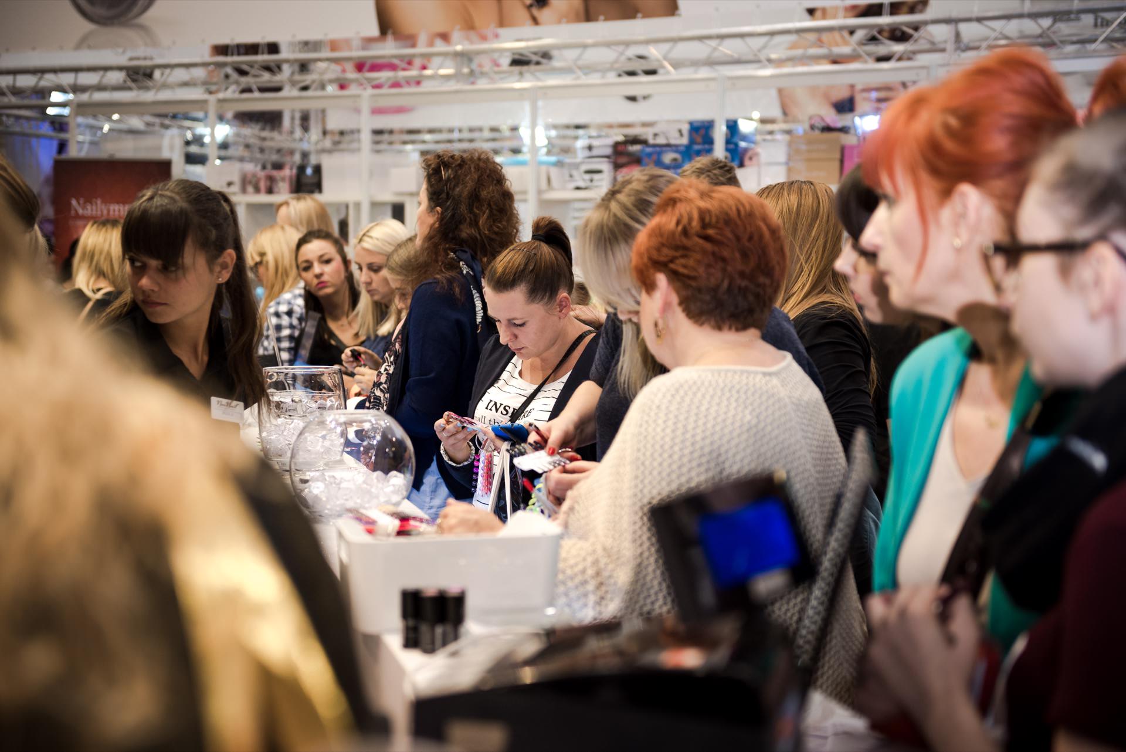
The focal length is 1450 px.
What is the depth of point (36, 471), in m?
1.384
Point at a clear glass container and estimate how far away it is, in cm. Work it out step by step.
Pixel: (350, 463)
Edges: (290, 478), (413, 447)
Size in pixels = √((413 − 290)² + (478 − 447)²) = 127 px
True size ≈ 24.2 cm
Distance from the camera = focal length × true size / size in pixels = 1450 × 24.2 / 127 = 276.3 cm
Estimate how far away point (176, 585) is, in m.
1.407
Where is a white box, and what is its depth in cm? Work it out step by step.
Pixel: (446, 563)
Edges: (340, 572), (554, 576)
Size in pixels = √((554 − 340)² + (576 − 572)²) = 214 px
True size ≈ 31.1 cm
Distance from the camera = focal length × true size / size in pixels = 1450 × 31.1 / 214 = 210.7 cm
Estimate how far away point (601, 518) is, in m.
2.197
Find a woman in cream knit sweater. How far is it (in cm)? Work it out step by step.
Pixel: (709, 419)
Edges: (674, 608), (714, 189)
Size in pixels = √((714 − 674)² + (608 − 189)²) = 421 px
True size ≈ 65.2 cm
Distance from the camera = focal length × true size / size in pixels = 1450 × 65.2 / 421 = 224.6 cm
